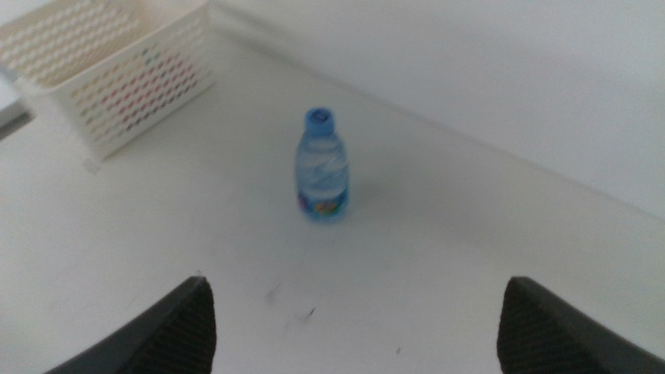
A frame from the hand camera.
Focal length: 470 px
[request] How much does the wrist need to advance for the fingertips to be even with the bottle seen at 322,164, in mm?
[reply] Around 382 mm
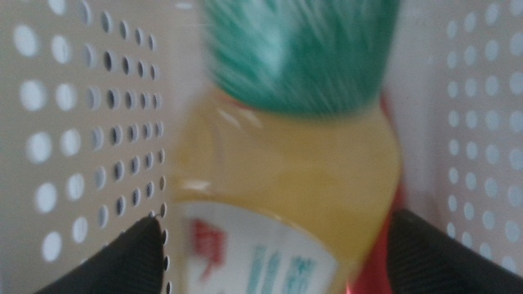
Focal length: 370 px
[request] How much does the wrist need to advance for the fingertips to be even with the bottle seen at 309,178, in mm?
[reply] Around 121 mm
